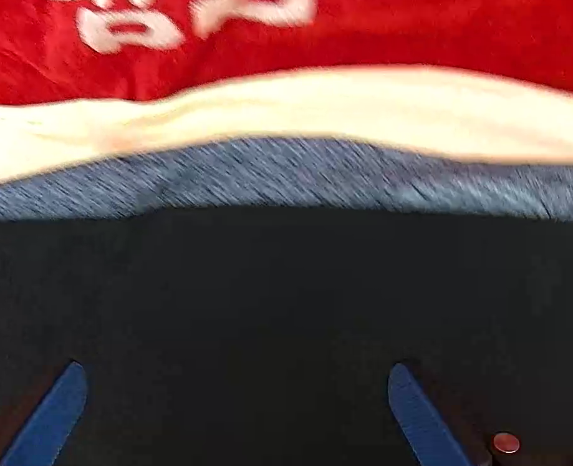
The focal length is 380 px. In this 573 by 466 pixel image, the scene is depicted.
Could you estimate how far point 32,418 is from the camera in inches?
2.60

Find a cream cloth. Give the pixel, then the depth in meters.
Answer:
(295, 110), 0.165 meters

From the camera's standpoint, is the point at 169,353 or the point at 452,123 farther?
the point at 452,123

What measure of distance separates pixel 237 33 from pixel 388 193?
98mm

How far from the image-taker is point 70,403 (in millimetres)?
83

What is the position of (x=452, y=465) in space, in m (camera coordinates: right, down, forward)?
(0.039, 0.050, 0.068)

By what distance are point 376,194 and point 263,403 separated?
8.8 centimetres

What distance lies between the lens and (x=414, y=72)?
0.161 m

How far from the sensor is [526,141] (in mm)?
148

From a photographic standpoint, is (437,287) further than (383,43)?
No

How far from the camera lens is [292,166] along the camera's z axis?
0.148m

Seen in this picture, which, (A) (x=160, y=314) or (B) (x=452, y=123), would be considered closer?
(A) (x=160, y=314)

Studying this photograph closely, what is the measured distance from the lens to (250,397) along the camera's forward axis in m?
0.115

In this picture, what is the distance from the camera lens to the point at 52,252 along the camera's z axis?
0.142 meters

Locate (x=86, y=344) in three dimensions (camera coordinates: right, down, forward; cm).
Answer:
(-7.3, 4.1, 12.4)

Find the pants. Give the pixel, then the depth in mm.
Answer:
(264,357), 122 mm

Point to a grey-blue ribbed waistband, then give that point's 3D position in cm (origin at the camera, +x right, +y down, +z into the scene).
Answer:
(295, 176), at (0.4, -2.2, 14.9)

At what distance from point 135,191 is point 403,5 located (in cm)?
14.2

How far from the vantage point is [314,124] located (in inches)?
6.39

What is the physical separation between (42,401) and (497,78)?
21.7 cm
